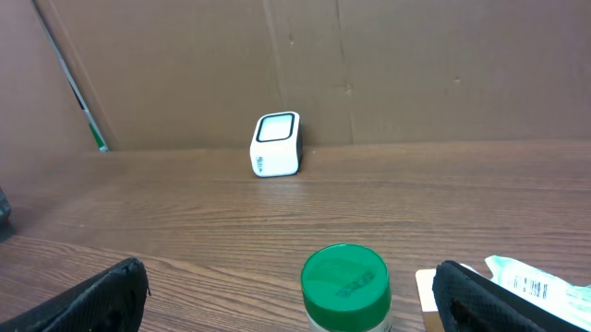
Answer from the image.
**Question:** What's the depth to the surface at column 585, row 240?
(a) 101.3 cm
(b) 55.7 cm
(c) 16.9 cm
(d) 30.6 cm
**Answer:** d

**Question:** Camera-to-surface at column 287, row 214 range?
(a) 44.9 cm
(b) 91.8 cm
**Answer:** a

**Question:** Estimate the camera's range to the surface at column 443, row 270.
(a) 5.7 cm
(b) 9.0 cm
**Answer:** b

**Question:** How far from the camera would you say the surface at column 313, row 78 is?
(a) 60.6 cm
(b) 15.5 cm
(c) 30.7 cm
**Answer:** a

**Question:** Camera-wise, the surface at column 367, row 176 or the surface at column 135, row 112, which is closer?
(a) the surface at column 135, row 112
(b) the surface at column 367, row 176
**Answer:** b

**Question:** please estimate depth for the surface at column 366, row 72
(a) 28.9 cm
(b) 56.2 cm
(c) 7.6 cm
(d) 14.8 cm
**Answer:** b

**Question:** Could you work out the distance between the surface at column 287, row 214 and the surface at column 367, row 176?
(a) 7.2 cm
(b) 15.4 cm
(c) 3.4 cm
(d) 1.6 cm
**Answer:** b

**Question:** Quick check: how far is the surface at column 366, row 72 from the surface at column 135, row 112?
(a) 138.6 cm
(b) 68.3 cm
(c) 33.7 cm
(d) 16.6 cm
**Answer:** b

